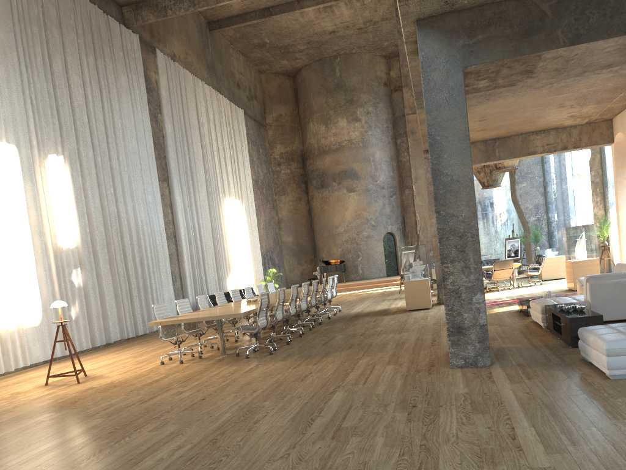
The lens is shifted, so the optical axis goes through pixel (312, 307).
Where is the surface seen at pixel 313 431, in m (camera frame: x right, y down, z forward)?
(0.01, 1.01, 4.40)

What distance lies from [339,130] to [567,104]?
17698mm

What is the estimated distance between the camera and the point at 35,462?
448 cm

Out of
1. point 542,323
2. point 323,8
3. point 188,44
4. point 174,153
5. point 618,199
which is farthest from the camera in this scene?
point 323,8

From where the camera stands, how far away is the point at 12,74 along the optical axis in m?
10.8

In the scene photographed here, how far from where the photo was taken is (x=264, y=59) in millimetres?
26036

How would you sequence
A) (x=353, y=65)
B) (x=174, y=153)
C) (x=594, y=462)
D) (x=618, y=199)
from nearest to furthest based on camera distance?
(x=594, y=462) → (x=618, y=199) → (x=174, y=153) → (x=353, y=65)

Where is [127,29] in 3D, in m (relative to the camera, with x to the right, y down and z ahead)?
(-5.31, -7.97, 15.39)

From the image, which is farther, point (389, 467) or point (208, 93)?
point (208, 93)

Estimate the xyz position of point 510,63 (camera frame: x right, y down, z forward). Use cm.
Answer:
(214, -264, 582)

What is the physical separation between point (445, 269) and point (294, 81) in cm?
2599

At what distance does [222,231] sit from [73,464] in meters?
16.7

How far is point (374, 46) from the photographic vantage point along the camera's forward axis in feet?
85.8

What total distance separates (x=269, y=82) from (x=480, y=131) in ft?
61.9

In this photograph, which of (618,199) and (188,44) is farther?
(188,44)

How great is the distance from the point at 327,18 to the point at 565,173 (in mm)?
13865

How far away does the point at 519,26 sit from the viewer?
5603mm

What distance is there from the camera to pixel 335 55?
2665 centimetres

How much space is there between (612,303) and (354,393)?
4.63m

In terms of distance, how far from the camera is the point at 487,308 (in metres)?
11.6

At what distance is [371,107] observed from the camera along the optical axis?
27.0 meters

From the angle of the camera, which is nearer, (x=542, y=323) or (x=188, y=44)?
(x=542, y=323)

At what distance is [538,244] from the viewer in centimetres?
1890
